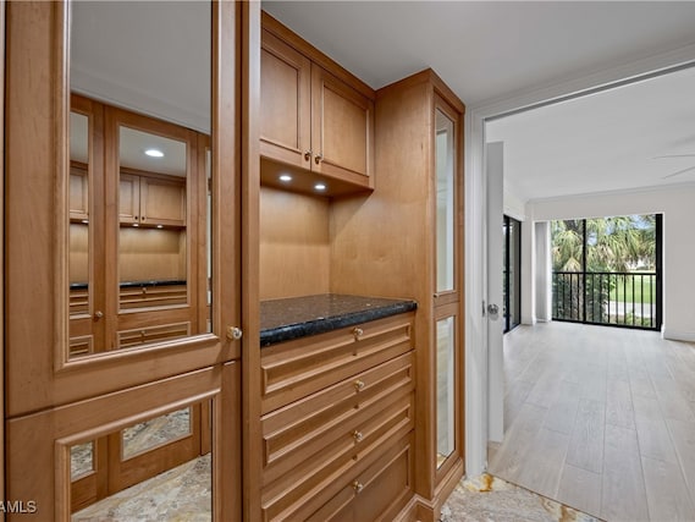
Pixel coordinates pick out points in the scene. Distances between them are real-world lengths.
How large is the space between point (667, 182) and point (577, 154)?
103 inches

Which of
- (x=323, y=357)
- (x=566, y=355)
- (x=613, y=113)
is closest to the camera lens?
(x=323, y=357)

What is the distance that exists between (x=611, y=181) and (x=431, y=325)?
4.84m

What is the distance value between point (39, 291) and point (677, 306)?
23.3 feet

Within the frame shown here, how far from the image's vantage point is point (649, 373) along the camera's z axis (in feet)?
11.5

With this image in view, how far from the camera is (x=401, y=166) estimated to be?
1.69 metres

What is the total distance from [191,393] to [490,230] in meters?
2.00

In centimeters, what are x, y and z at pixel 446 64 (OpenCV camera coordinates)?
(48, -95, 157)

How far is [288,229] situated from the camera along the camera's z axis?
187 cm

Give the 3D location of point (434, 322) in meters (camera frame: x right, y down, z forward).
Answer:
(0.44, 0.31, 1.64)

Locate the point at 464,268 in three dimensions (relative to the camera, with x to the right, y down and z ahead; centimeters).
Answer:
(70, 4, 194)

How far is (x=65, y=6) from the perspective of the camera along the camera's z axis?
0.61m

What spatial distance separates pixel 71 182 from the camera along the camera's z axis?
24.6 inches

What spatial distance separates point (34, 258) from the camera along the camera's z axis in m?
0.57

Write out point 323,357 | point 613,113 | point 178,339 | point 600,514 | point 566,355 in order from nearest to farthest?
point 178,339, point 323,357, point 600,514, point 613,113, point 566,355

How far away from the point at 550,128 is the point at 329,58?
225 centimetres

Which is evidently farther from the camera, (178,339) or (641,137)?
(641,137)

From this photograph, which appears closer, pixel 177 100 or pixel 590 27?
pixel 177 100

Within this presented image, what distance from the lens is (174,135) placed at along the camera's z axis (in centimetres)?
82

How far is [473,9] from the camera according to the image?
1.23 metres

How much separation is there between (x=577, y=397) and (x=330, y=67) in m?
3.34

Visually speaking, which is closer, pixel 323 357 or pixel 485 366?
pixel 323 357

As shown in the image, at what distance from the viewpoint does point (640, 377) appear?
3.42m
